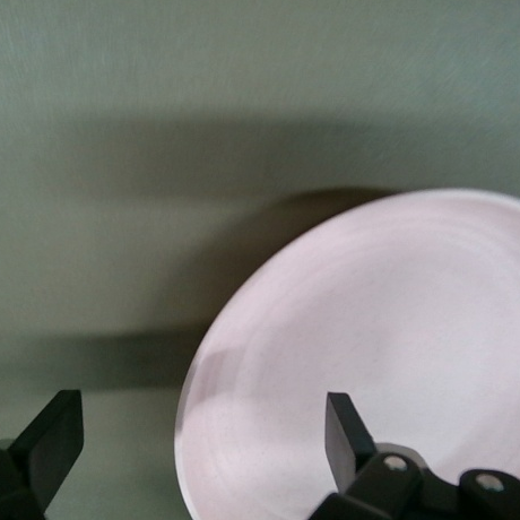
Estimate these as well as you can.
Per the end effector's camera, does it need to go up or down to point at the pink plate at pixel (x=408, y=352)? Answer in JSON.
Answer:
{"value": "up"}
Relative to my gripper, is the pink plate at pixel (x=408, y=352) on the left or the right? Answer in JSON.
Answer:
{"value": "right"}
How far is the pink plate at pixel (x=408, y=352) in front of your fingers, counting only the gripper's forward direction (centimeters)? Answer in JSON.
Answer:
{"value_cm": 4.0}
